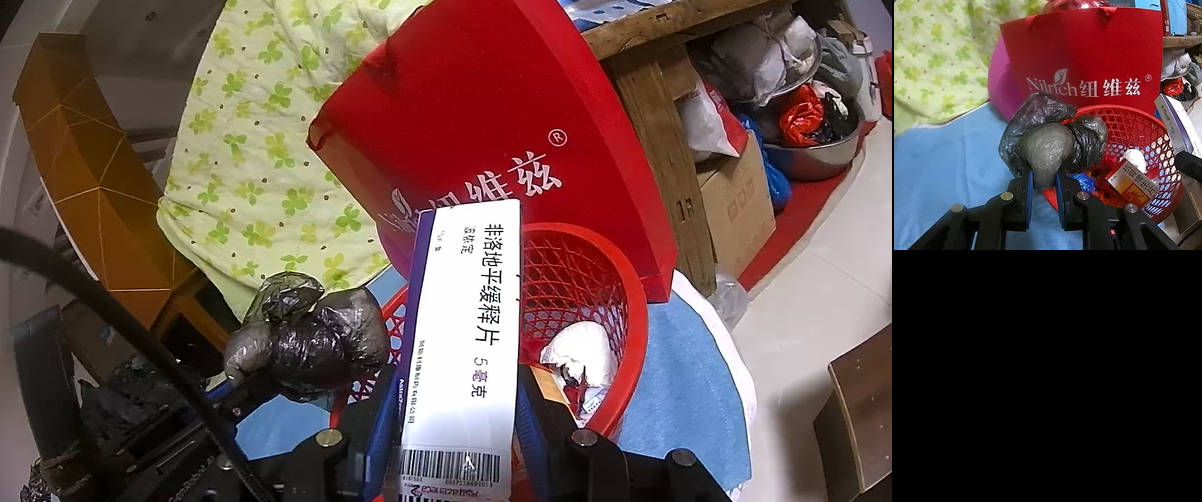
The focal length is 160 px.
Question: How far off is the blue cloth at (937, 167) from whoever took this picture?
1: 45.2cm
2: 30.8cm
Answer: 1

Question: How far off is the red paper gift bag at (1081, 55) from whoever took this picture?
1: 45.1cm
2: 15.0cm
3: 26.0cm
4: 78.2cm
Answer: 3

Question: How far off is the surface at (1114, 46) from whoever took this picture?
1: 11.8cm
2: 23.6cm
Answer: 2

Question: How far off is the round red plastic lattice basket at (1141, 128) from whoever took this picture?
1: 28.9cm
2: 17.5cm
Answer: 1

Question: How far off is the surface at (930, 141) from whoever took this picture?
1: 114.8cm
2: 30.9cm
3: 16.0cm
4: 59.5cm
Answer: 4

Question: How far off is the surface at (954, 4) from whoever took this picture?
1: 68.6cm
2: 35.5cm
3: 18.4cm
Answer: 1

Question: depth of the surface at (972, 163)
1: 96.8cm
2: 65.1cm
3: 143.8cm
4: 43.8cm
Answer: 4

